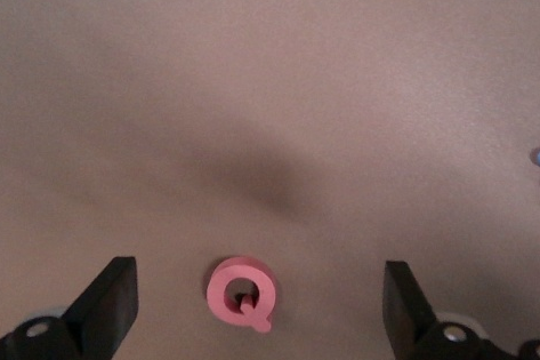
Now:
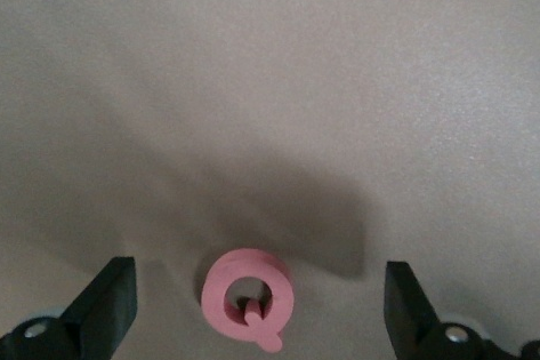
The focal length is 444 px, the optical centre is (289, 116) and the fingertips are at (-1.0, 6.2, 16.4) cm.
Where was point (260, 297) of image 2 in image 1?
[252, 293]
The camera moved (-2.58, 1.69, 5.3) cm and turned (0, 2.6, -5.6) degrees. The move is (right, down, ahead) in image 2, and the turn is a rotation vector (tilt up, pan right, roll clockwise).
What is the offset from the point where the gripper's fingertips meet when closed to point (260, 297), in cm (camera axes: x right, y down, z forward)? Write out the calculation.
Same point in image 1: (252, 293)
Lens distortion: small
Without the rotation = (252, 293) rotated by (0, -2.6, 5.6) degrees = (214, 289)
Disparity in x = 214 − 260 = -46 px
Pixels from centre = 214 − 289 = -75 px
Depth = (focal length × move right − pixels from centre × move ahead) ÷ disparity = (444 × (-2.58) − (-75) × 5.3) ÷ (-46) = (-1145.52 − (-397.5)) ÷ (-46) = -748.02 ÷ (-46) = 16.3 cm
Right of the camera = (x − centre x) × depth ÷ focal length = (260 − 289) × 16.3 ÷ 444 = -1.1 cm
Down from the camera = (y − centre y) × depth ÷ focal length = (297 − 116) × 16.3 ÷ 444 = 6.6 cm
Offset = (right, down, depth) − fingertips = (-1.1, 6.6, 16.3) − (-1.0, 6.2, 16.4) = (-0.1, 0.4, -0.1) cm
Between the fingers? yes
